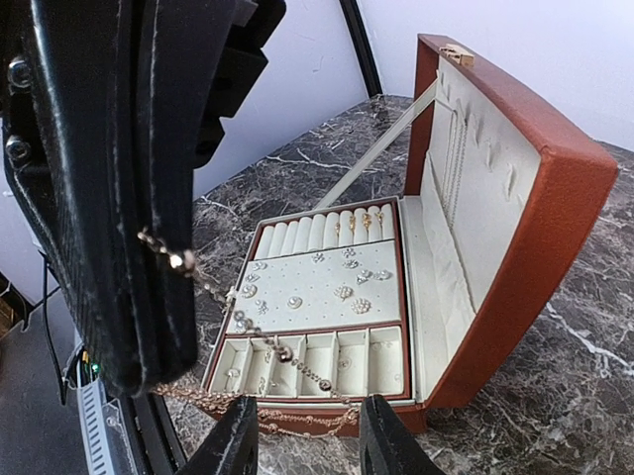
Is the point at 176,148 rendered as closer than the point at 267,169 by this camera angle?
Yes

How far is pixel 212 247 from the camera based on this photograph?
0.506 metres

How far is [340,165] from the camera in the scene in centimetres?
57.3

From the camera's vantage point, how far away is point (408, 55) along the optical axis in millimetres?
684

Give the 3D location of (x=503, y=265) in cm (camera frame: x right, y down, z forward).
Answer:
(6.6, 0.9, 10.1)

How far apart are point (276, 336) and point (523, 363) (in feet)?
0.678

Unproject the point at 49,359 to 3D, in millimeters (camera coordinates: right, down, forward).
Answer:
(-424, 199, 420)

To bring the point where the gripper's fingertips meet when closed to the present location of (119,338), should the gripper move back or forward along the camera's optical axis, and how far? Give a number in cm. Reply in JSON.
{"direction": "back", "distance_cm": 5.7}

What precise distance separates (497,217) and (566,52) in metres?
0.501

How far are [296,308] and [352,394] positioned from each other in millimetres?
90

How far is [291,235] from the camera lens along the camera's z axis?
35.7cm

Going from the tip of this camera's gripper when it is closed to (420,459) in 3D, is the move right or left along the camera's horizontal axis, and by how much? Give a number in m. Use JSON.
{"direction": "right", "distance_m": 0.024}

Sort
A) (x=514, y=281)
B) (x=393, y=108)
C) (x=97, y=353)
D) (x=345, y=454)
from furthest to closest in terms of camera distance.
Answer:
(x=393, y=108), (x=345, y=454), (x=514, y=281), (x=97, y=353)

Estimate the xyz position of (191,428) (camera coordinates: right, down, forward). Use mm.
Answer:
(-112, 185, 281)

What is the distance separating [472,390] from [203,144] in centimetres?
17.9

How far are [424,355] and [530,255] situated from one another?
137 mm

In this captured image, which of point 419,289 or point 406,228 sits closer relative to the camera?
point 419,289

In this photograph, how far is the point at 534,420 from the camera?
0.191m

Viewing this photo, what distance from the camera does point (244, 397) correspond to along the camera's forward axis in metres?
0.090

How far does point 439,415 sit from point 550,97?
558mm

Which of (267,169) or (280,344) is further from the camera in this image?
(267,169)

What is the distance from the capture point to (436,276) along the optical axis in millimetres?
244

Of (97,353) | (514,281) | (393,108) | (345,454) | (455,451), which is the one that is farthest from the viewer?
(393,108)

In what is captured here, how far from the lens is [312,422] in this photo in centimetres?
22.3

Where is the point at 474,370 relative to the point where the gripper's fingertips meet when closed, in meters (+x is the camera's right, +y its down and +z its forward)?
(0.081, 0.013, 0.051)

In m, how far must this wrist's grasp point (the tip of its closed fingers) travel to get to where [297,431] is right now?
0.183

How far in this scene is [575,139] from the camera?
77 millimetres
